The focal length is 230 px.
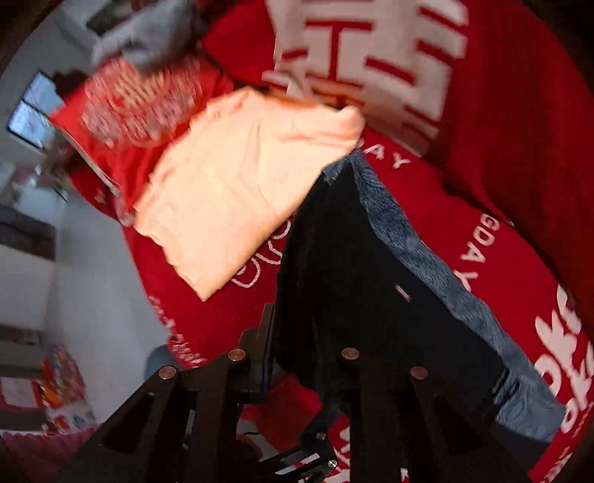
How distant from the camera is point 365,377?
68 millimetres

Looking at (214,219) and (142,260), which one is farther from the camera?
(142,260)

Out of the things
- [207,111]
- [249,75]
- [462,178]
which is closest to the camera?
[462,178]

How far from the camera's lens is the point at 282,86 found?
1.086 feet

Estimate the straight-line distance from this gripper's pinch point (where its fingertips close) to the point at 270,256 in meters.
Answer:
0.183

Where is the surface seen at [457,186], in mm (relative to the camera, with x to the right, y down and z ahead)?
(260, -105, 276)

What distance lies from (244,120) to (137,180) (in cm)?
26.3

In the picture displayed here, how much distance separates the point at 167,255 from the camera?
1.161 ft

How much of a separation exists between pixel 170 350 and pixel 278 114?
45.1 cm

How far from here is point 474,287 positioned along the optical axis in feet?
0.753

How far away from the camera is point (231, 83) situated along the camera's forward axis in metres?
0.410

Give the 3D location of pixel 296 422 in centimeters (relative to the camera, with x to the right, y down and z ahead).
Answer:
(0.6, 23.1, 25.0)

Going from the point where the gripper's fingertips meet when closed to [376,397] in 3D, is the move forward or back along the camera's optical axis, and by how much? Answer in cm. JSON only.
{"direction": "back", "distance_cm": 7.2}

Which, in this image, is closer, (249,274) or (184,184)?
(249,274)

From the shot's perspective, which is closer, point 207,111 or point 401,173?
point 401,173

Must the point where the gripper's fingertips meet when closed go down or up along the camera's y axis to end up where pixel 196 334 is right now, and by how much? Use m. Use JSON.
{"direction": "down", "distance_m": 0.087}

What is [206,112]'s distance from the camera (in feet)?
1.314

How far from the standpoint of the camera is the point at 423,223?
0.290 metres

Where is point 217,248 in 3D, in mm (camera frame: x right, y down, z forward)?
(-107, -7, 319)

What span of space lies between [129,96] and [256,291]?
48.2 centimetres

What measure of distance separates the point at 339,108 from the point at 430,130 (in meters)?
0.162

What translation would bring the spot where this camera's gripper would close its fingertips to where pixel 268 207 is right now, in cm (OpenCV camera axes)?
(-3.3, -10.0, 18.4)

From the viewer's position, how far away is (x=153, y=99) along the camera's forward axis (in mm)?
333

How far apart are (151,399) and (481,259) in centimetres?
36.6

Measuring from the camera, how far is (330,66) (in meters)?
0.261

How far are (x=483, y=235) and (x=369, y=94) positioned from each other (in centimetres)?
26.9

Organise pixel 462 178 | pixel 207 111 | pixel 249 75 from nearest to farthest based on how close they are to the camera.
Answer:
pixel 462 178
pixel 249 75
pixel 207 111
